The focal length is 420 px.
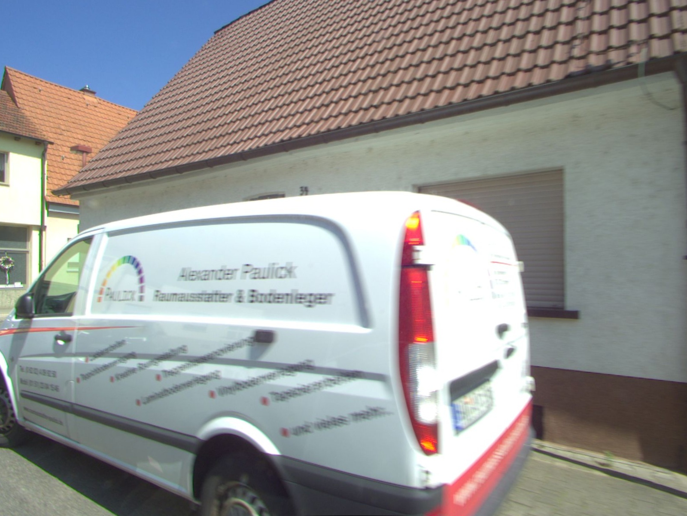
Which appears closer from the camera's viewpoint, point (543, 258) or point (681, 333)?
point (681, 333)

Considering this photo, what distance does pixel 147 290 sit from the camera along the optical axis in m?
2.55

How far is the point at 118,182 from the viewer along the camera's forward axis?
306 inches

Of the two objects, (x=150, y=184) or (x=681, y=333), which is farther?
(x=150, y=184)

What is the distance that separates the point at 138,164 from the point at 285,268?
7288 millimetres

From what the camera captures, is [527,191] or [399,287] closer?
[399,287]

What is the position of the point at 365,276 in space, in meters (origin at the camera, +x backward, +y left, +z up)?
(-1.63, -0.08, -0.07)

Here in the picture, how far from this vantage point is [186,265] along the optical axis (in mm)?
2401

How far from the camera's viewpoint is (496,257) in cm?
230

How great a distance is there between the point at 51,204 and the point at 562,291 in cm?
1903

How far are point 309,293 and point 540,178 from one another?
3.31 m

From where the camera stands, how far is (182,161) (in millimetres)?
6944

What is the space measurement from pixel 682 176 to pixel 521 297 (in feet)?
6.75

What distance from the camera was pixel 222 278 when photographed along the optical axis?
7.29 feet

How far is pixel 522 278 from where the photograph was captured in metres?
2.76

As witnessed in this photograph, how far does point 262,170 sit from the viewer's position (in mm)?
6184

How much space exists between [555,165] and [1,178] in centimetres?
1935

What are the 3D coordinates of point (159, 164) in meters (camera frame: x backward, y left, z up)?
(-7.46, 3.20, 1.57)

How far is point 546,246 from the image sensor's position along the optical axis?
162 inches

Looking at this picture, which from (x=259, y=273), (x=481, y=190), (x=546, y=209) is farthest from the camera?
(x=481, y=190)

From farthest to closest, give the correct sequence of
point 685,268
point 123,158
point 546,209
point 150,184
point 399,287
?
point 123,158
point 150,184
point 546,209
point 685,268
point 399,287

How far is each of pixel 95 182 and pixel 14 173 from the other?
10842 mm

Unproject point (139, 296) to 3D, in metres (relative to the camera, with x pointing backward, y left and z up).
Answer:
(-2.59, 1.23, -0.22)
